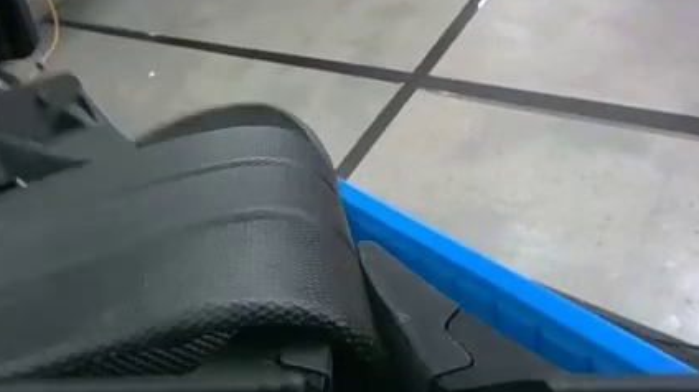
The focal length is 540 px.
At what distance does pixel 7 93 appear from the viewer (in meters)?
0.191

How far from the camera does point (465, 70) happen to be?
2.122m

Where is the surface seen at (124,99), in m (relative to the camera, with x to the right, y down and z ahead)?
(-1.260, -0.539, 2.891)

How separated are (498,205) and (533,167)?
17.6cm

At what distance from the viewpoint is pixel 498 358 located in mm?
65

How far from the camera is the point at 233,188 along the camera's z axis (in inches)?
3.83

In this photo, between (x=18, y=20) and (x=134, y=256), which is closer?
(x=134, y=256)

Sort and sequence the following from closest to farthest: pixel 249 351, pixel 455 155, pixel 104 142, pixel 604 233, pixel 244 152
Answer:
pixel 249 351, pixel 244 152, pixel 104 142, pixel 604 233, pixel 455 155

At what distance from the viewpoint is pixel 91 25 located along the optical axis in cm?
377.2

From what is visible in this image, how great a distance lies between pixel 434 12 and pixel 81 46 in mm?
2545

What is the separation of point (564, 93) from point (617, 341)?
1.729 metres

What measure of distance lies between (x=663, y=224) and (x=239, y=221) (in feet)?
5.380

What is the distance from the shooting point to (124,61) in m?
3.191

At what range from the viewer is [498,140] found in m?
1.851

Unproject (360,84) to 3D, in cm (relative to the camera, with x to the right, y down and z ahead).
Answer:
(4.1, -47.4, 228.0)

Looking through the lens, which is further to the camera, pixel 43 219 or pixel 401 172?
pixel 401 172

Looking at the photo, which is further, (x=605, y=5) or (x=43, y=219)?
(x=605, y=5)

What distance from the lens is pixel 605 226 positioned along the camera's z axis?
1.541 m

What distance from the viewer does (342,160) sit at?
202.4 cm

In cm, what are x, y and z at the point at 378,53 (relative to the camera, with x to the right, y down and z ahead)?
(12.3, -63.3, 237.6)

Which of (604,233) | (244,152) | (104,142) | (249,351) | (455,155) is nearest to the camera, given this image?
(249,351)

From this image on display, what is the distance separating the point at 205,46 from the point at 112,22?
1.189 meters

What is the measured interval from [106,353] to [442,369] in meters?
0.042
